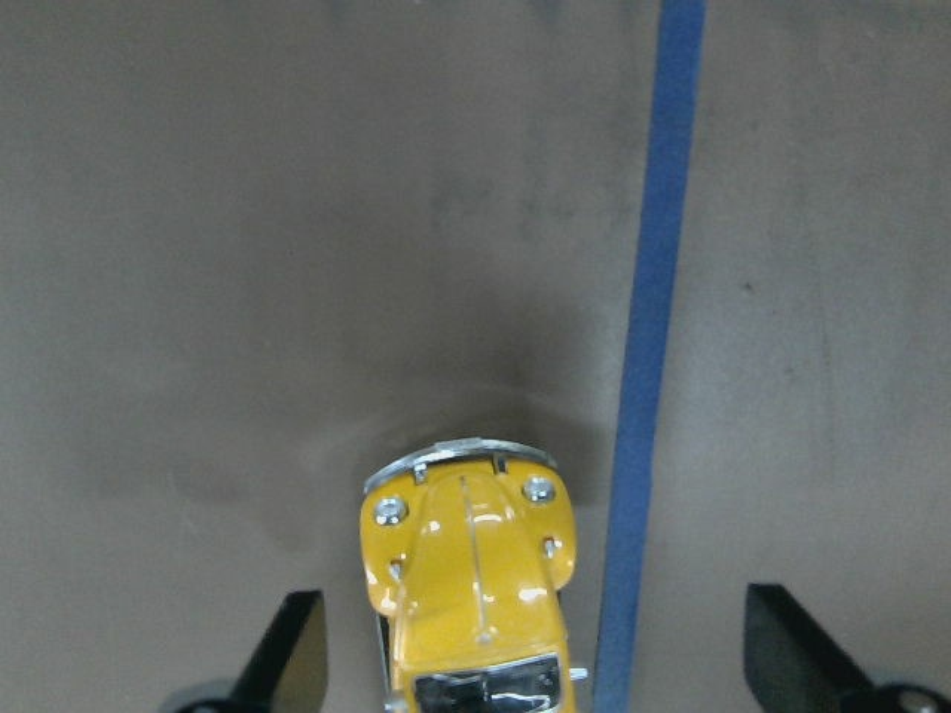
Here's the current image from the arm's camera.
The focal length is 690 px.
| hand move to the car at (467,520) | Left: 0.014 m, up: 0.025 m, back: 0.012 m. |
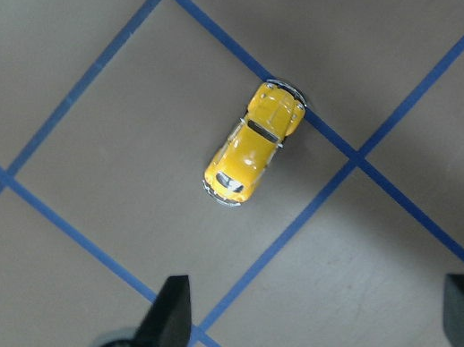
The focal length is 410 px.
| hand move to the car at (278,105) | Left: 0.021 m, up: 0.060 m, forward: 0.216 m. |
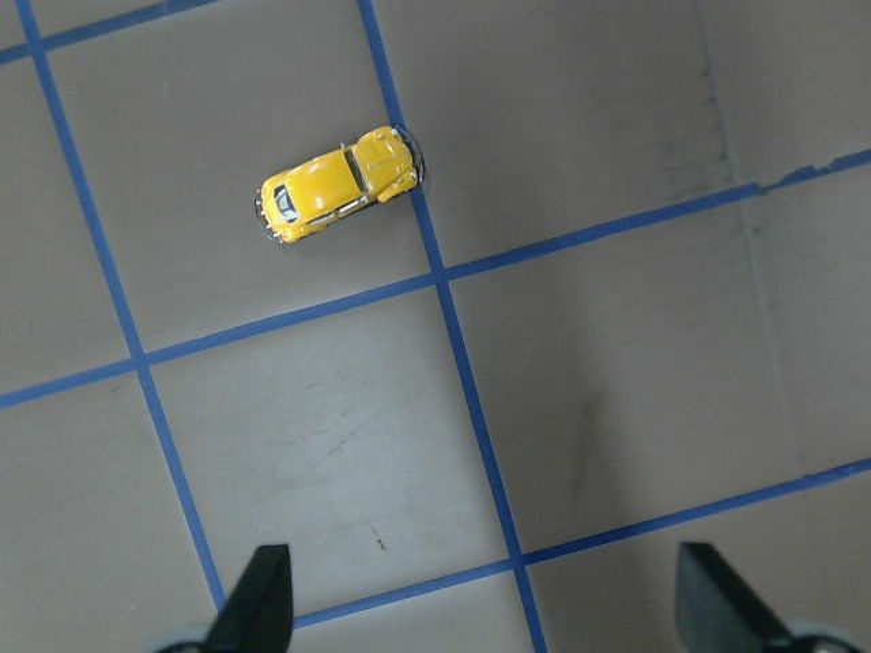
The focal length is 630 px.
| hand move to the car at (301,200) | Left: 0.108 m, up: 0.117 m, forward: 0.290 m. |
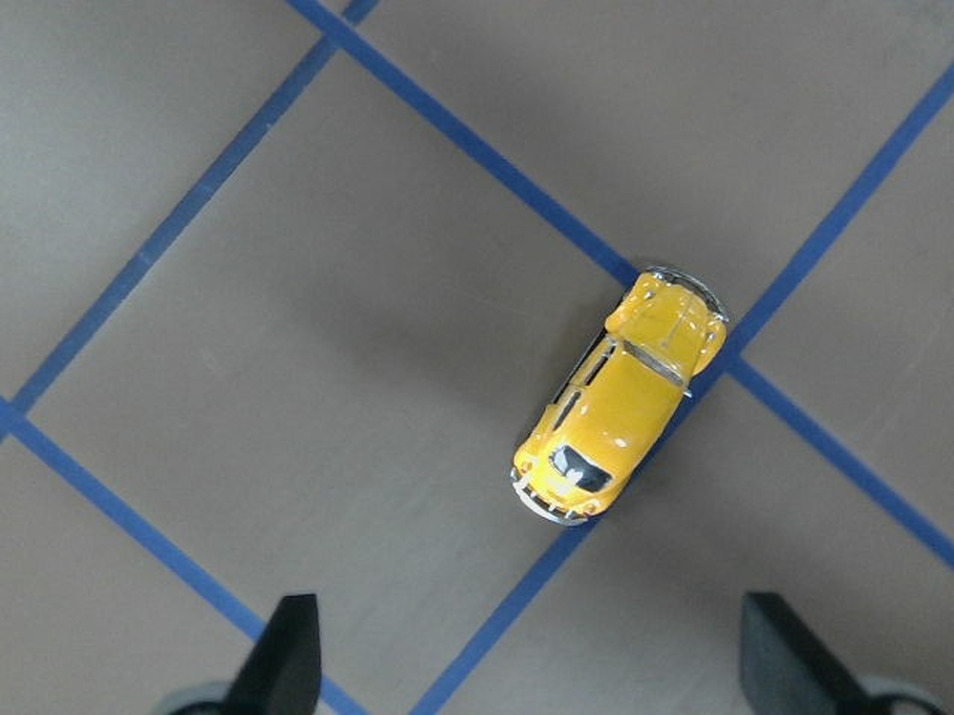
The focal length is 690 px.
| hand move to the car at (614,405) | Right: 0.043 m, up: 0.025 m, forward: 0.130 m. |
